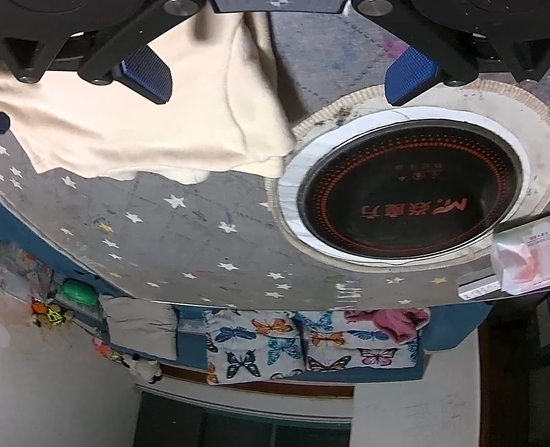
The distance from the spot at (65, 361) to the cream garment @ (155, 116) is 2.64 m.
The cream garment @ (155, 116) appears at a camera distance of 0.22 m.
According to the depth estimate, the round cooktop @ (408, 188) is 0.29 m from the camera.
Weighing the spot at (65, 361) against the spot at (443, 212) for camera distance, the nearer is the spot at (443, 212).
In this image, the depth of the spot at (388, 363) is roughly 1.62 m.
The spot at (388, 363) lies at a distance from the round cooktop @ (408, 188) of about 1.63 m.
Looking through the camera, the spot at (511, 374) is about 2.54 m away.
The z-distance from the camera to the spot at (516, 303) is 2.38 m.
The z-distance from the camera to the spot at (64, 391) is 1.95 m.
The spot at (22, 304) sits 1.76 m from the camera.
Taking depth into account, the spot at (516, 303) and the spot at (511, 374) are 0.91 m apart.
